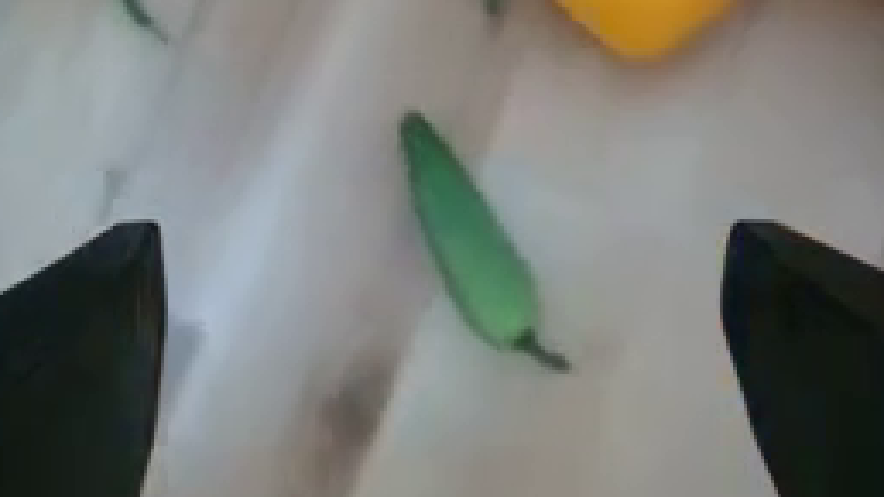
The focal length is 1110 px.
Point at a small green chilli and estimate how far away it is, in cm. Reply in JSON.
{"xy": [474, 245], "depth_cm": 23.8}
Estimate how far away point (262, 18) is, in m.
0.27
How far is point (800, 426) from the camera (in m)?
0.09
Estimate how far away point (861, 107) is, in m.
0.25
